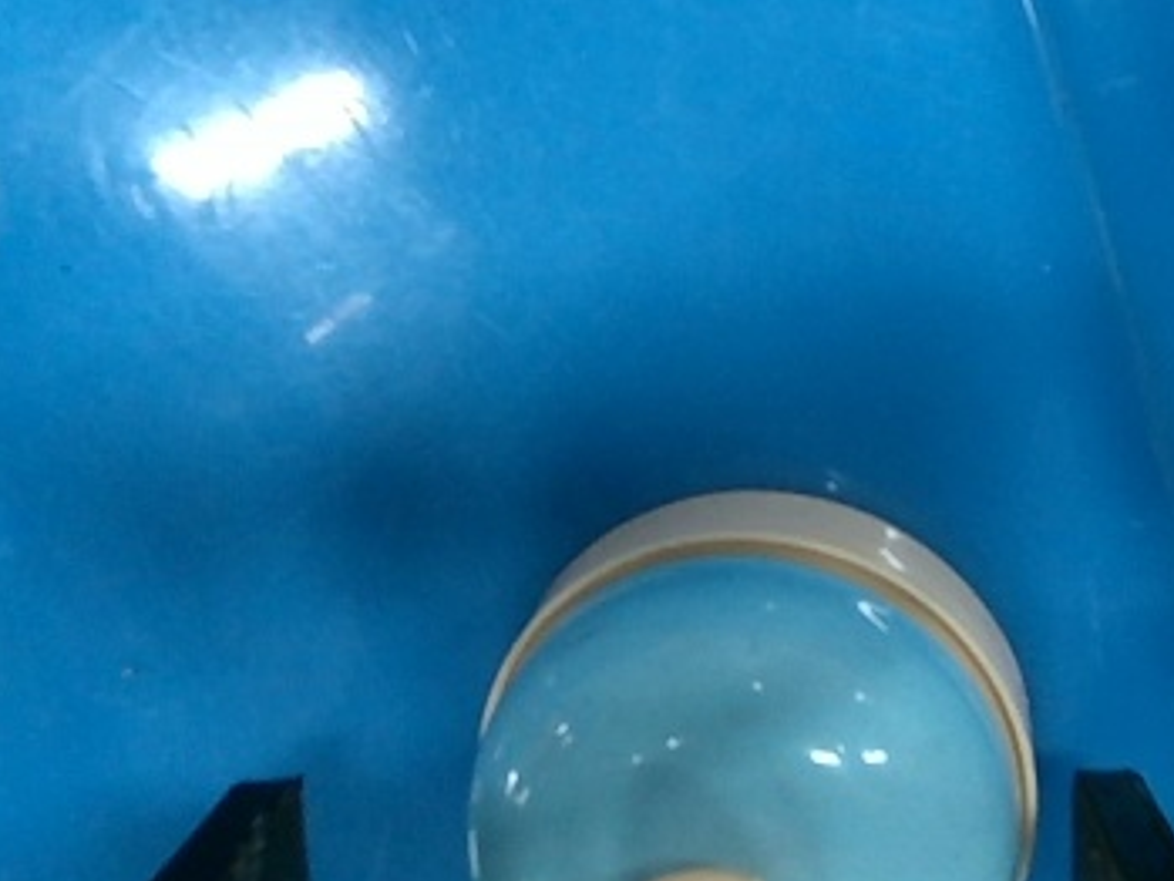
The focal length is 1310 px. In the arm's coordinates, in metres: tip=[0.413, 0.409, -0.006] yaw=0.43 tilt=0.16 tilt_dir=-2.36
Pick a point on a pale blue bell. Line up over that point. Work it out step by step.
Pale blue bell: pixel (751, 842)
Going straight down, the gripper lands at: (688, 798)
Error right in the image ≈ 0.014 m
Error up in the image ≈ 0.017 m (as if seen from straight overhead; perspective puts the point's pixel below the landing spot)
Image right, in the arm's axes = (cos(yaw), sin(yaw)) = (cos(0.43), sin(0.43)) = (0.909, 0.417)
Image up, in the arm's axes = (-sin(yaw), cos(yaw)) = (-0.417, 0.909)
Move = error right · image right + error up · image up = 0.014 · (0.909, 0.417) + 0.017 · (-0.417, 0.909) = (0.006, 0.021) m
Goal = tip + move = (0.413, 0.409) + (0.006, 0.021) = (0.419, 0.430) m
Distance to move = √(0.006² + 0.021²) = 0.022 m
Already lined up (within 0.02 m)? 0.022 ≥ 0.02, so no
